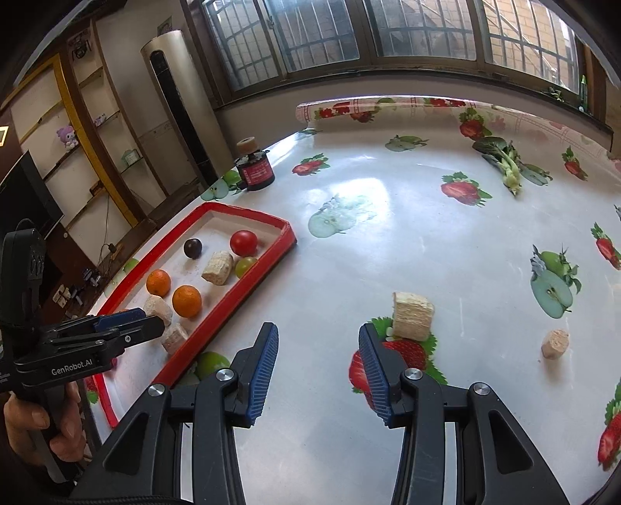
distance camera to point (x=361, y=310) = 20.0 centimeters.
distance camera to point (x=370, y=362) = 9.4 centimeters.
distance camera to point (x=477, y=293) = 17.7 centimeters.
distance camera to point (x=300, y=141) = 52.4 centimeters.
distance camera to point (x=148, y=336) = 15.3 centimeters.
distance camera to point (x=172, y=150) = 167.3 centimeters.
